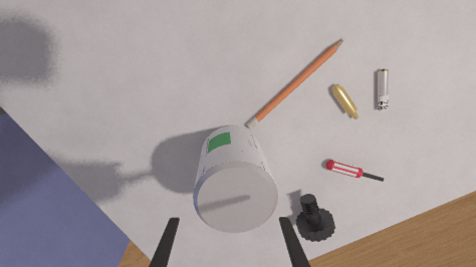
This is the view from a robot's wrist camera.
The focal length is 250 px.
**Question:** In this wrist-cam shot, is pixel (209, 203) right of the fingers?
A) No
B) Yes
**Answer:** A

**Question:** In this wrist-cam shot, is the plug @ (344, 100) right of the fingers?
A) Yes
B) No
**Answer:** A

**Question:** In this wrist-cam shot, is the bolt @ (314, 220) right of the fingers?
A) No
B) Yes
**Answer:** B

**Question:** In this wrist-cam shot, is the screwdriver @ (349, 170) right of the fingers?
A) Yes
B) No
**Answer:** A

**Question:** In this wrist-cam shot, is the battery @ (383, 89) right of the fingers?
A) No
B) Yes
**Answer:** B

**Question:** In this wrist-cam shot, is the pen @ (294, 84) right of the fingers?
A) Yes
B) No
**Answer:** A

